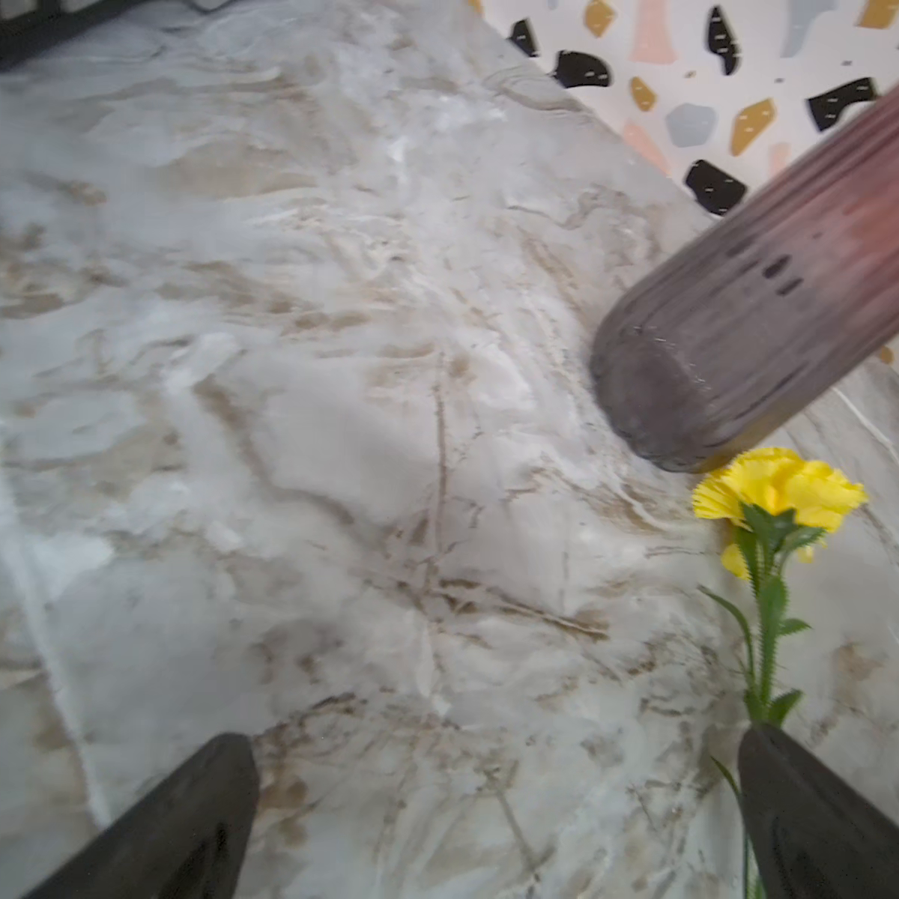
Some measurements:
the loose carnation at (778, 485) side-to-side offset from the fingertips - Right 0.13 m
jaws-to-purple vase at (876, 257) translation - Right 0.14 m, up 0.07 m and forward 0.13 m
forward reach from the gripper tips to the loose carnation at (778, 485) - 0.14 m
